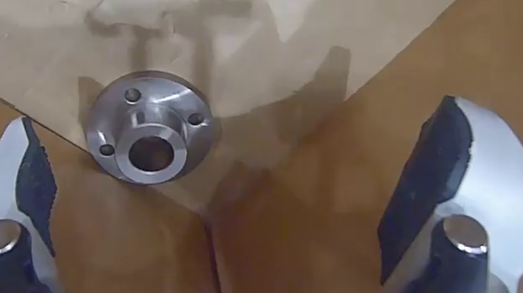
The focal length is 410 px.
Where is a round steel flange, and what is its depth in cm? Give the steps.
Pixel: (149, 130)
Opposite edges: (99, 164), (198, 92)
Size in the image = √((198 − 99)² + (164 − 92)²) = 122 px
Actual size ≈ 6.3 cm
Distance from the camera = focal length × actual size ÷ size in the image = 410 × 6.3 ÷ 122 = 21.2 cm
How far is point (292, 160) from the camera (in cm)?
24.0
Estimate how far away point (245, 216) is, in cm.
24.3
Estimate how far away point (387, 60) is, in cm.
22.4
